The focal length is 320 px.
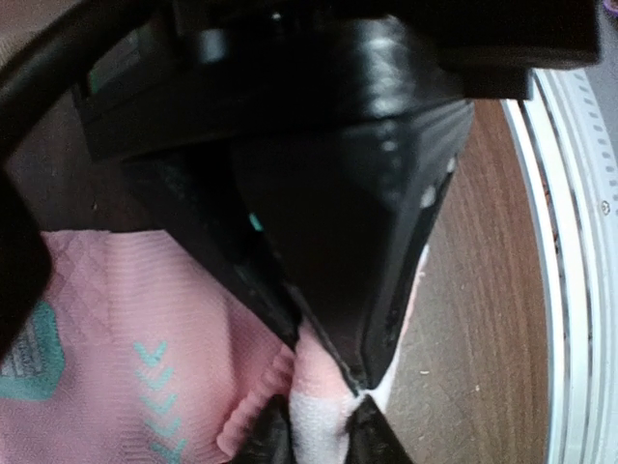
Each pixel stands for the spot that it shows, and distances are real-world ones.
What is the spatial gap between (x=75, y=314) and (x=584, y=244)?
0.860 feet

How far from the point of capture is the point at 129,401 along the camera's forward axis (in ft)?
0.282

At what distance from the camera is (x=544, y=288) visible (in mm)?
147

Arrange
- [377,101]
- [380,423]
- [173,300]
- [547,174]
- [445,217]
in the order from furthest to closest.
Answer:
[547,174]
[445,217]
[173,300]
[380,423]
[377,101]

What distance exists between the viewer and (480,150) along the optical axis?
14.5cm

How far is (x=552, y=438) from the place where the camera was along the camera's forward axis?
0.467ft

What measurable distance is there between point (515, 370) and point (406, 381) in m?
0.067

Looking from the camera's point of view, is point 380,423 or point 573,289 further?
point 573,289

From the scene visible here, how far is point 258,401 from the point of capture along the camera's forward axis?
0.300ft

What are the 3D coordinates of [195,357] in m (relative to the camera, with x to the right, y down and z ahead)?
(-0.039, 0.037, 0.095)

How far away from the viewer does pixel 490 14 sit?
25 millimetres

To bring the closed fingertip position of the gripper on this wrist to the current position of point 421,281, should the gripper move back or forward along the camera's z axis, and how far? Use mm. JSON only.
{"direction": "forward", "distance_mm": 36}

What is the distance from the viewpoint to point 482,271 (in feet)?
0.449

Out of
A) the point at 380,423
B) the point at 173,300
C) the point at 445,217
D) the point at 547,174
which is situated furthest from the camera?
the point at 547,174

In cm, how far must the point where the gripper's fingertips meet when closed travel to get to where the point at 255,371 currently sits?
2.5

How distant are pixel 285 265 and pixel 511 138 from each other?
162 millimetres

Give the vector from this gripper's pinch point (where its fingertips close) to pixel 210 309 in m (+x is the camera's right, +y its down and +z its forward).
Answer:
(-0.035, -0.031, 0.006)

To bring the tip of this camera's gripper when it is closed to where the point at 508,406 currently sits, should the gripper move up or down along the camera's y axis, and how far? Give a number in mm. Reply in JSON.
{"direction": "down", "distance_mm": 33}

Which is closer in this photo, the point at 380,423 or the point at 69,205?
the point at 380,423

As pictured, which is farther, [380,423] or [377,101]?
[380,423]

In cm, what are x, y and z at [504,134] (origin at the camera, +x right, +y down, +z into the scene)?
(10.2, -5.8, 15.1)

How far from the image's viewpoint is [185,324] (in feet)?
0.313

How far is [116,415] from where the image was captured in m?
0.085

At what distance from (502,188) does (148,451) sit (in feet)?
0.622

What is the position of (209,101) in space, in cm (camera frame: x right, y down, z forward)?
(-1.4, -1.8, 3.7)

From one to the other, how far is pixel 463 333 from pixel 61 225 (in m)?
0.173

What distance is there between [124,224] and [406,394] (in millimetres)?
129
